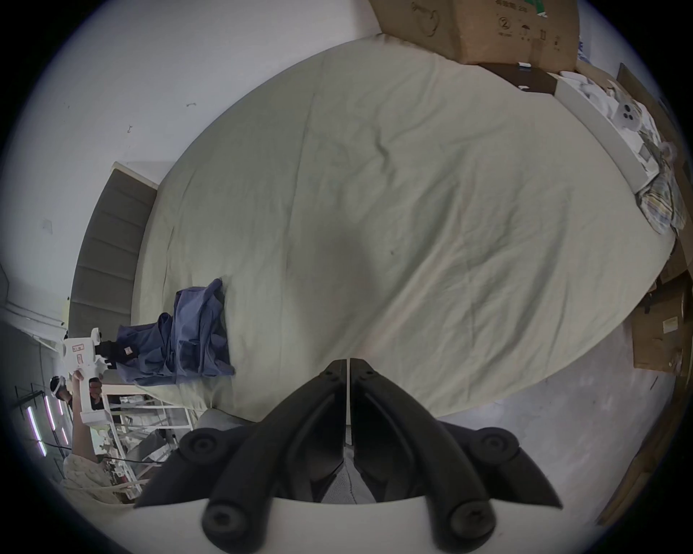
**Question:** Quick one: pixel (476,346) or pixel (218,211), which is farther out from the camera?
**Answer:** Pixel (218,211).

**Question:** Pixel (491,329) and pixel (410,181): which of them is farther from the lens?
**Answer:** Pixel (410,181).

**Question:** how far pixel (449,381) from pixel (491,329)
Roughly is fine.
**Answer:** 7 cm.

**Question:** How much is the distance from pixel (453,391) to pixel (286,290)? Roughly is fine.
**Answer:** 23 cm.

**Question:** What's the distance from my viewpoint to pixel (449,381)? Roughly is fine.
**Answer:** 17 cm.

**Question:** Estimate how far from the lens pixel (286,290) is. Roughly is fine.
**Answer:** 26 cm.

